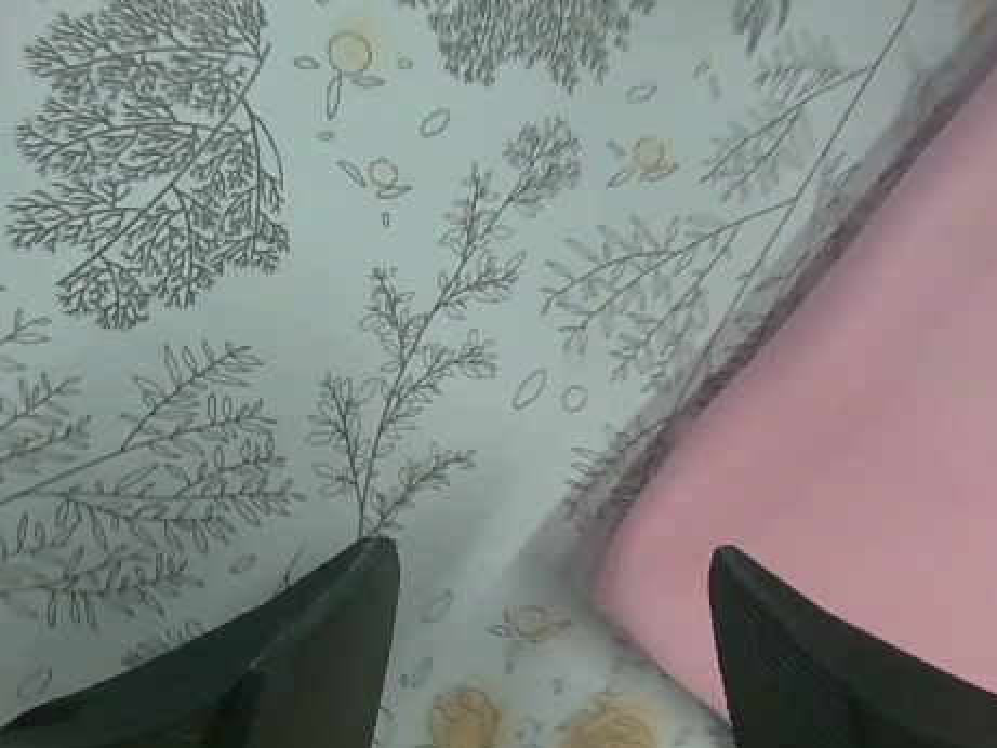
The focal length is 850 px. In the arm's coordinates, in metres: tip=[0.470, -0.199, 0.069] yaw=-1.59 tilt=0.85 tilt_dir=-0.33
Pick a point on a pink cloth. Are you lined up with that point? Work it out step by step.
Pink cloth: at (991, 448)
Where the gripper would land if lowered straight down: (474, 515)
Error right in the image ≈ 0.144 m
Error up in the image ≈ 0.014 m
Image right, in the arm's axes = (cos(yaw), sin(yaw)) = (cos(-1.59), sin(-1.59)) = (-0.019, -1.000)
Image up, in the arm's axes = (-sin(yaw), cos(yaw)) = (1.000, -0.019)
Move = error right · image right + error up · image up = 0.144 · (-0.019, -1.000) + 0.014 · (1.000, -0.019) = (0.011, -0.144) m
New position = tip + move = (0.470, -0.199) + (0.011, -0.144) = (0.481, -0.343) m
Length of the move = √(0.011² + (-0.144)²) = 0.144 m
Lined up (within 0.02 m)? 0.144 ≥ 0.02, so no
